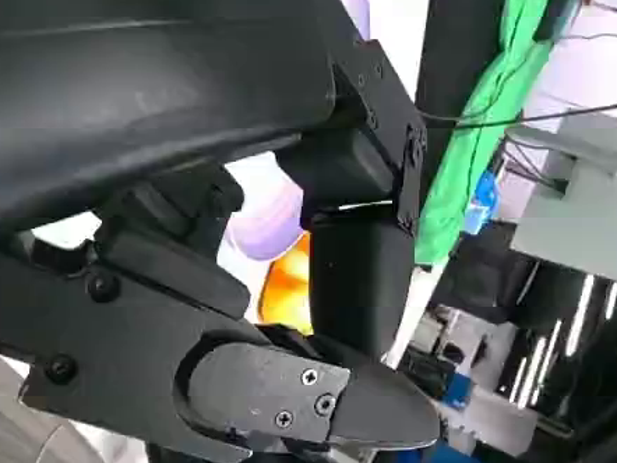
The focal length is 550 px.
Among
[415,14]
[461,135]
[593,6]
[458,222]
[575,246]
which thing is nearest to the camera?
[415,14]

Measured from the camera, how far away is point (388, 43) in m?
0.546

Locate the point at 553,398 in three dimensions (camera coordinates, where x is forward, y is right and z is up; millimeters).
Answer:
(4470, 2084, -1425)

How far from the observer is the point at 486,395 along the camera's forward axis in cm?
466.1

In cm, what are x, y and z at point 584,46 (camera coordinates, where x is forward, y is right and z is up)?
(165.8, 84.4, 56.9)

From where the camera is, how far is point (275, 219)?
1.347ft

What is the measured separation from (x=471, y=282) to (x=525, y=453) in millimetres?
3263

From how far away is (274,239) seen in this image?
1.320ft

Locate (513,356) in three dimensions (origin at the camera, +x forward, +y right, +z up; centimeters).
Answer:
(471.4, 181.2, -111.2)

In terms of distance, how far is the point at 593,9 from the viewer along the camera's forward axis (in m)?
1.553

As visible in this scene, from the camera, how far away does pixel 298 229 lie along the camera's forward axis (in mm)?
427

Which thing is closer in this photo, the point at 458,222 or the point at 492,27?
the point at 492,27

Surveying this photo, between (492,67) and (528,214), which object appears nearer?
(492,67)

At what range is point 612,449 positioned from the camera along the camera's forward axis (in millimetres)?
3227

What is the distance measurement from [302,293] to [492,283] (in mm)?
1597

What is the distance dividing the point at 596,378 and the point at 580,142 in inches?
143.59

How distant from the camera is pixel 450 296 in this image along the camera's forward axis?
1966mm

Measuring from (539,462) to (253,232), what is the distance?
4.840m

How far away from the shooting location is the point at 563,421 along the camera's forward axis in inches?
171.20

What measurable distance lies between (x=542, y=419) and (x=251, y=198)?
15.578ft

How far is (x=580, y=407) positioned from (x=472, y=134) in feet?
14.212

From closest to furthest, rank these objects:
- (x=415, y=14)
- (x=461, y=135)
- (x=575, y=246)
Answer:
(x=415, y=14) < (x=461, y=135) < (x=575, y=246)

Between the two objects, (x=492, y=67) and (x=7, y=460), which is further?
(x=7, y=460)
